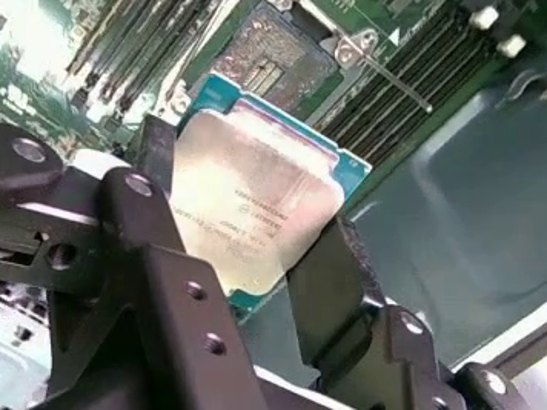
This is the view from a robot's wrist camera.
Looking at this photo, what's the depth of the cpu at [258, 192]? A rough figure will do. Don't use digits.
Fifteen centimetres.
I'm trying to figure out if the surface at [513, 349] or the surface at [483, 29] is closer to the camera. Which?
The surface at [513, 349].
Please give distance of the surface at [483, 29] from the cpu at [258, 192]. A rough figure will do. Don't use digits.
Nineteen centimetres.
